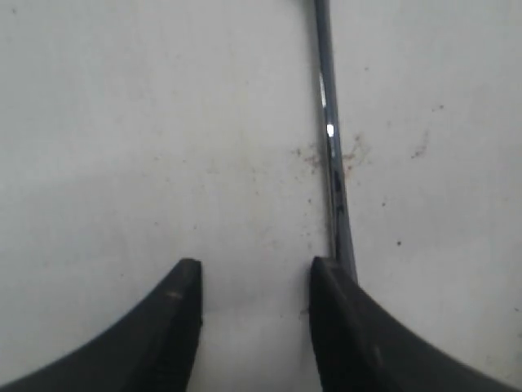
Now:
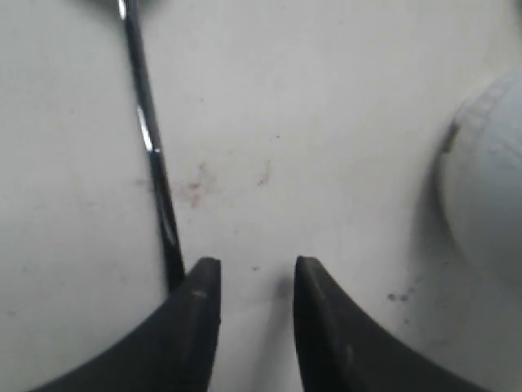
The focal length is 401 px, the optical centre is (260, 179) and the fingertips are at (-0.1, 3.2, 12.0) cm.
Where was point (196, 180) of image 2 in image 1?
[350, 152]
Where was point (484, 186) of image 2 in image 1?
out of view
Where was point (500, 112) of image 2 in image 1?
out of view
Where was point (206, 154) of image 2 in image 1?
[364, 125]
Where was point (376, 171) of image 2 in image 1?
out of view
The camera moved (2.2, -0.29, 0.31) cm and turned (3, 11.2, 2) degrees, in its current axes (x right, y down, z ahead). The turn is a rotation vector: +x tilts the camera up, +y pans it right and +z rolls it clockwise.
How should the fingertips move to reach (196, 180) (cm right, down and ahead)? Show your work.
In image 1: (350, 152)
Lens distortion: small
With the camera's turn undone = (350, 152) rotated by (-3, -11.2, -2) degrees = (269, 172)
Parallax in x = 269 − 196 = 73 px
Pixels from centre = 269 − 260 = 9 px
Depth = (focal length × move right − pixels from centre × move ahead) / parallax = (401 × 2.2 − 9 × 0.31) / 73 = (882.2 − 2.79) / 73 = 879.41 / 73 = 12.0 cm
Right of the camera = (x − centre x) × depth / focal length = (196 − 260) × 12.0 / 401 = -1.9 cm
Down from the camera = (y − centre y) × depth / focal length = (180 − 179) × 12.0 / 401 = 0.0 cm
From the fingertips = (right, down, depth) − fingertips = (-1.9, 0.0, 12.0) − (-0.1, 3.2, 12.0) = (-1.8, -3.2, 0.0) cm
If I closed now, would that point be between the fingertips? no
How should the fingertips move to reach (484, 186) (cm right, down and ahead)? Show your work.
In image 1: out of view, so can't triangulate
Depth by eye ≈ 11.6 cm
Right of the camera = (x − centre x) × depth / focal length = (484 − 260) × 11.6 / 401 = 6.5 cm
Down from the camera = (y − centre y) × depth / focal length = (186 − 179) × 11.6 / 401 = 0.2 cm
From the fingertips = (right, down, depth) − fingertips = (6.5, 0.2, 11.6) − (-0.1, 3.2, 12.0) = (6.6, -3.0, -0.4) cm
If I closed now, would that point be between the fingertips? no
